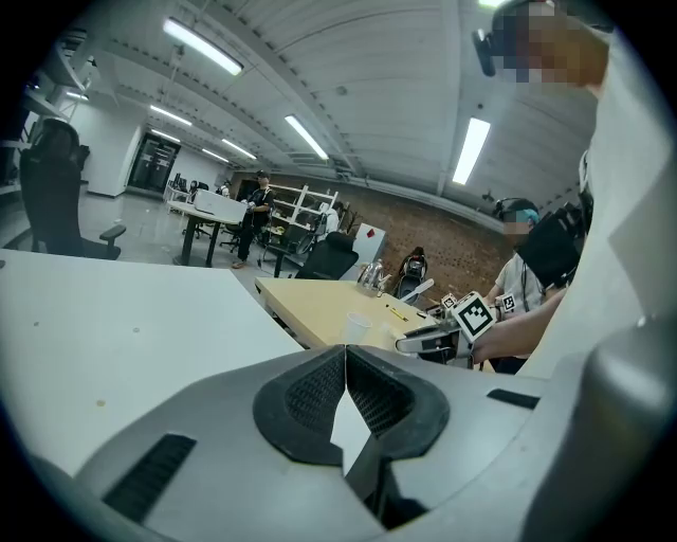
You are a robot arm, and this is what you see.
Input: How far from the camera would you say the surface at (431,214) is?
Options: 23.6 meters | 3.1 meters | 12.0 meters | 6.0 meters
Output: 3.1 meters
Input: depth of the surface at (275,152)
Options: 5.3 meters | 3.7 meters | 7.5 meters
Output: 3.7 meters
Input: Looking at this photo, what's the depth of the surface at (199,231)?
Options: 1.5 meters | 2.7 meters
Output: 2.7 meters
